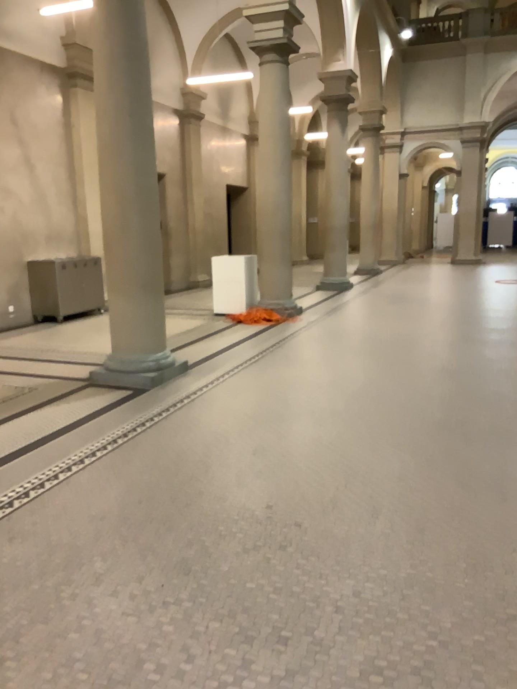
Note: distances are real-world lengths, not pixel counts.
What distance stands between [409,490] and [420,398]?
1.75 meters

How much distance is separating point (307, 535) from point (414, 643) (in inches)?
32.3

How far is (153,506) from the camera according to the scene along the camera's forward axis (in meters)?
3.17

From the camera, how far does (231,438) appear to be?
13.7 feet

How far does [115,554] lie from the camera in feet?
8.84

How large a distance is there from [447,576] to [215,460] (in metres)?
1.72

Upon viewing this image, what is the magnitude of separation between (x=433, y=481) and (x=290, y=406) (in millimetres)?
1677

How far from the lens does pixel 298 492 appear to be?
330 centimetres

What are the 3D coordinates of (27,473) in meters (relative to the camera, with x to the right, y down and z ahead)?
(-1.44, 0.85, 3.60)

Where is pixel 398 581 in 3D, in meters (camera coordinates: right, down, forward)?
(0.60, 1.03, 2.45)

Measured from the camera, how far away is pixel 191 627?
220 cm

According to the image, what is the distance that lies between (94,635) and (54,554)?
653 millimetres

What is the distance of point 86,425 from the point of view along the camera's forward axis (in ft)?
14.7

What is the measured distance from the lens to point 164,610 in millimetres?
2293

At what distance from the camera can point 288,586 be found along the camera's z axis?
2432 millimetres

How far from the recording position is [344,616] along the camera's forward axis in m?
2.24

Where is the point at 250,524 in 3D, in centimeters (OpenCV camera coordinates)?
(-4, 96, 295)
